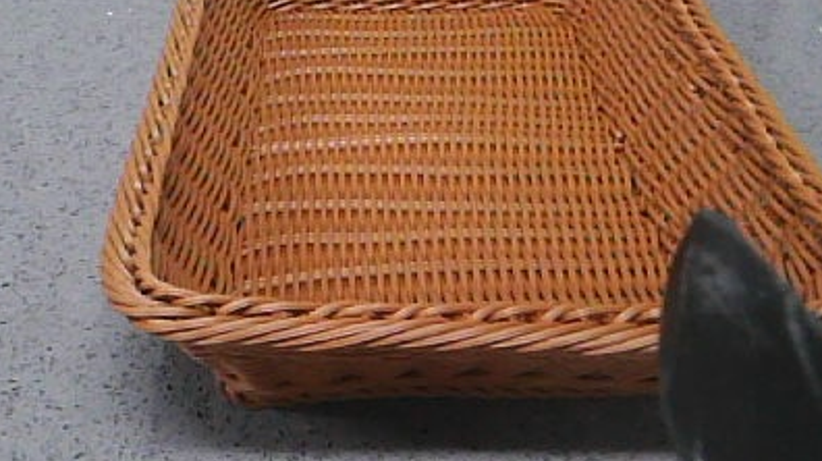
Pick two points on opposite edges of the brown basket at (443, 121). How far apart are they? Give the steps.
Physical size: about 24.4 cm
Edges: (130, 155), (794, 136)
Size in pixels = sqrt((794 - 130)^2 + (155 - 136)^2) = 664 px
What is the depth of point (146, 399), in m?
0.353
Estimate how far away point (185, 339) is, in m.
0.291
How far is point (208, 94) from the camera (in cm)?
44.1
